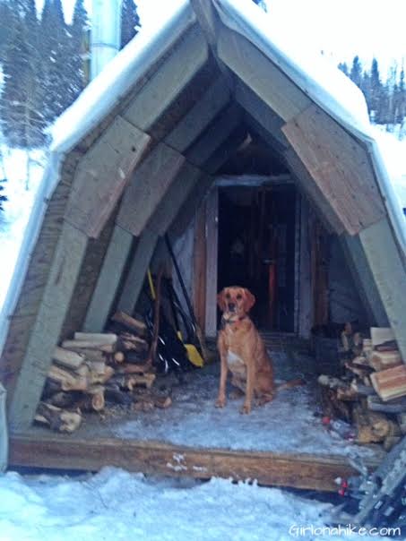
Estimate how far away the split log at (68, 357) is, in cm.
407.0
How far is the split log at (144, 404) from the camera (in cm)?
458.2
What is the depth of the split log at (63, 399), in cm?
400.4
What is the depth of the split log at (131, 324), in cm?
530.5
